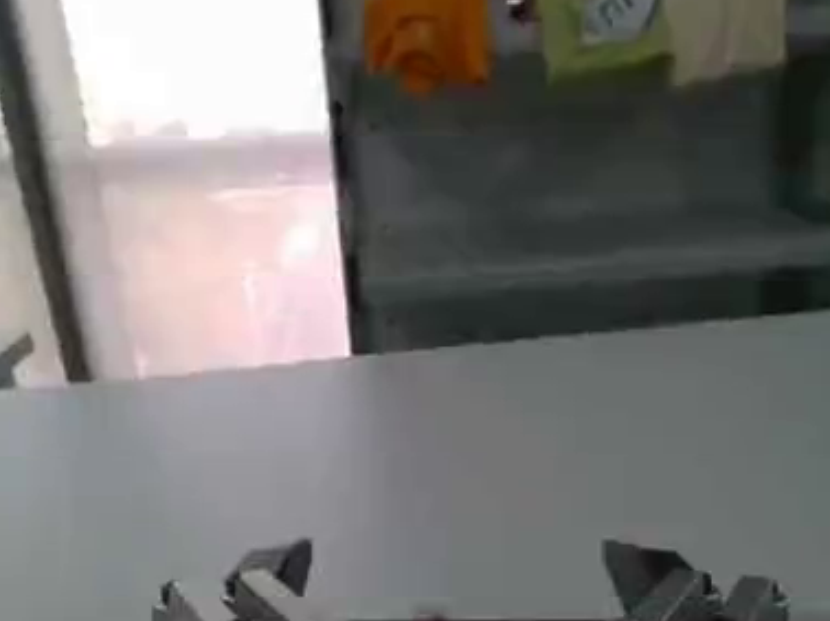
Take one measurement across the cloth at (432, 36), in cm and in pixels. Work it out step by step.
Physical size ≈ 17.8 cm
Opposite edges: (365, 36), (488, 36)
Size in the image = 488 - 365 = 123 px
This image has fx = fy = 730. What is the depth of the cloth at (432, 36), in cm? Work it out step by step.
Distance = focal length · physical size / size in the image = 730 · 17.8 / 123 = 105.6 cm
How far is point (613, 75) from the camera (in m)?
1.085
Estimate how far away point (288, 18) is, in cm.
154.0
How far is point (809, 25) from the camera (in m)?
1.107
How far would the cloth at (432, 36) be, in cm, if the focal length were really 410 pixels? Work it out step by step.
Distance = focal length · physical size / size in the image = 410 · 17.8 / 123 = 59.3 cm
